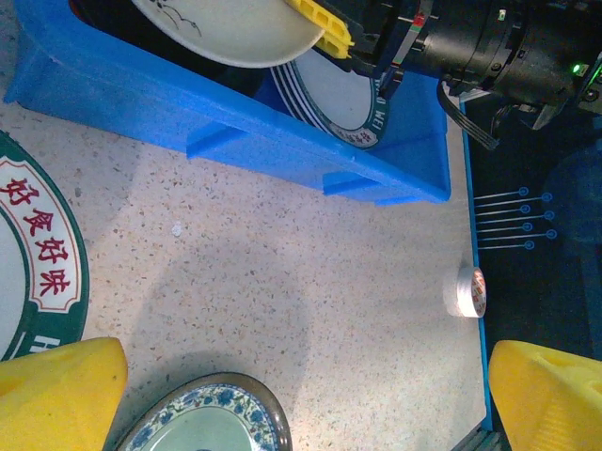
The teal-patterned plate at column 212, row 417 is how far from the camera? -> Around 0.244 m
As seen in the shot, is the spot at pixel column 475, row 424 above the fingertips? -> No
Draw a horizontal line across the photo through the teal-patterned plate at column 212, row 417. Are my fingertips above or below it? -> Above
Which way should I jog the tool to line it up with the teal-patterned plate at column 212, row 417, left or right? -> Left
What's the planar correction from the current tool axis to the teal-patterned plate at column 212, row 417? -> 0.063 m to the left, then 0.154 m down
